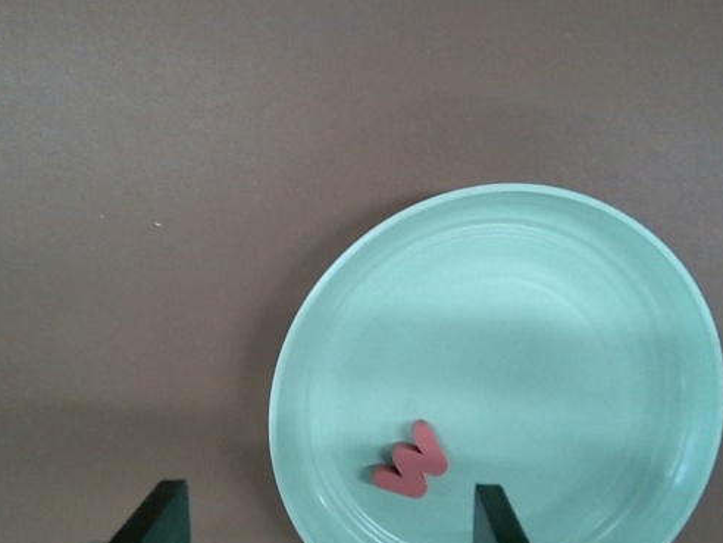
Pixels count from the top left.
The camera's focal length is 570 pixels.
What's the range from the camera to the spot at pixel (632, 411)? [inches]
The spot at pixel (632, 411) sits about 10.2 in away.
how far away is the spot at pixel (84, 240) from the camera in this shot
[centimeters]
Around 24.4 cm.
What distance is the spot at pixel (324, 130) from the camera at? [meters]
Roughly 0.246 m.
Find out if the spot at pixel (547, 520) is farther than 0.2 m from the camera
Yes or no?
Yes.
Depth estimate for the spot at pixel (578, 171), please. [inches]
I'd say 10.1 in.
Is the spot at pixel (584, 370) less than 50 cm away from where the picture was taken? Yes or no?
Yes.
